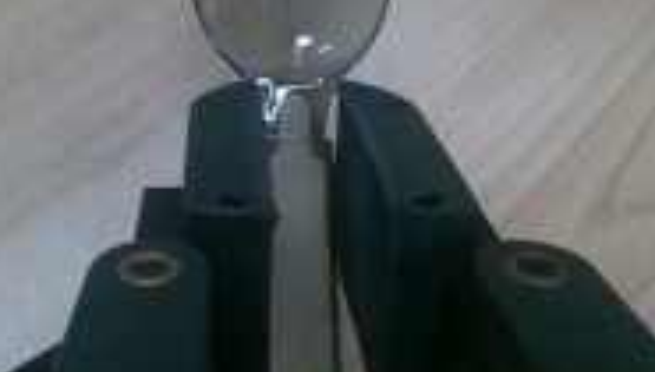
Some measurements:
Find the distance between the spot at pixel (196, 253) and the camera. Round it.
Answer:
7 cm
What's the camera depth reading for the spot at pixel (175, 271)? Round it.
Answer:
7 cm
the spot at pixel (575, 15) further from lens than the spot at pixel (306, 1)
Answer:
yes
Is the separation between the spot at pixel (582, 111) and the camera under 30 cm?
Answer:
yes
